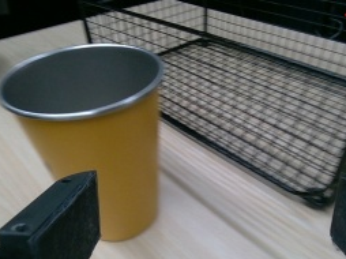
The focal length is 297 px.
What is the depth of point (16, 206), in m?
0.24
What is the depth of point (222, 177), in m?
0.25
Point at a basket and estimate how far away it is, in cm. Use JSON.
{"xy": [307, 87], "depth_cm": 36.1}
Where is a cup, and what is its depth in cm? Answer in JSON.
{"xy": [92, 128], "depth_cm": 13.4}
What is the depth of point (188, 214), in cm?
22.6
